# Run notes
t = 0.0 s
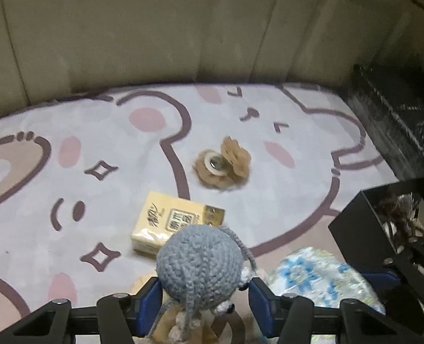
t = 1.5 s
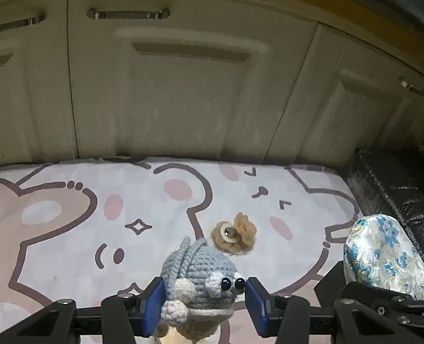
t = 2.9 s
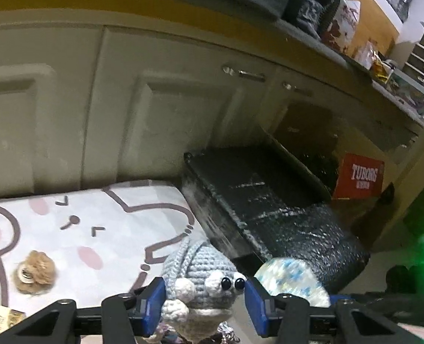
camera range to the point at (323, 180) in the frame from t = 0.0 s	34cm
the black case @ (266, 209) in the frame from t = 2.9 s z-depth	46cm
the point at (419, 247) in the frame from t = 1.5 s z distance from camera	37cm
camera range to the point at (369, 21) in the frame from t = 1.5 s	33cm
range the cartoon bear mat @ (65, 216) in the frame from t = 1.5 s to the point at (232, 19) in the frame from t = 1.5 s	36cm
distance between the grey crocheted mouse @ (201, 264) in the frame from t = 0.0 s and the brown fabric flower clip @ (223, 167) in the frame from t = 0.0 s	17cm
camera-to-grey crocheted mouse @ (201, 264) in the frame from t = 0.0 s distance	13cm
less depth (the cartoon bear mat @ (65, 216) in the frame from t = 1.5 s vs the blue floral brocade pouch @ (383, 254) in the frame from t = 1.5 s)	the blue floral brocade pouch
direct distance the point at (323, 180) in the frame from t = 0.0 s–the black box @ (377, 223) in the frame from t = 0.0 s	12cm
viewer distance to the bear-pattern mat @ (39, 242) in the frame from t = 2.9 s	34cm
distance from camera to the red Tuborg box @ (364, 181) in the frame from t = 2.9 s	63cm
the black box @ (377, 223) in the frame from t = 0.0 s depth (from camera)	22cm
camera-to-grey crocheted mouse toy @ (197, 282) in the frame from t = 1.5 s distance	13cm
